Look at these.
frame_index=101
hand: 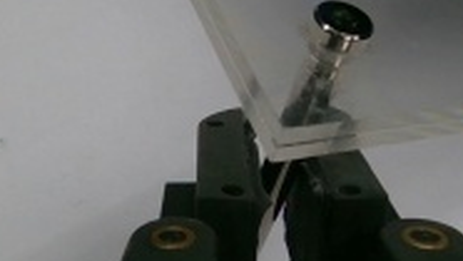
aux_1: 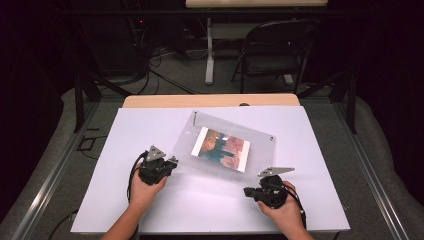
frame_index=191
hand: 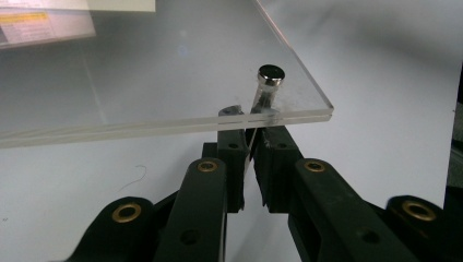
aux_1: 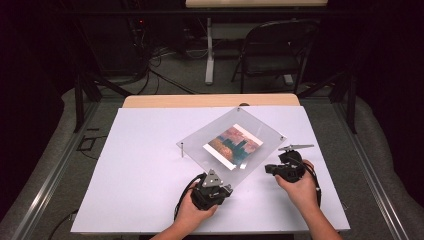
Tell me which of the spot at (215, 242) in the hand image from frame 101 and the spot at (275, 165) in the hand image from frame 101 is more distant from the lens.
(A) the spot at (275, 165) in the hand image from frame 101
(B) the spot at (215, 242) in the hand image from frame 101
A

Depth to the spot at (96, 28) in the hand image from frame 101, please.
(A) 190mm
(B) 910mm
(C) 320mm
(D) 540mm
A

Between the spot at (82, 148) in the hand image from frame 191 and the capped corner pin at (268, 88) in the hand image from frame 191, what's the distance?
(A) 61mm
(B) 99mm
B

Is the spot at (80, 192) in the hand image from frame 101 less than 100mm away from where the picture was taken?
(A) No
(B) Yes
A

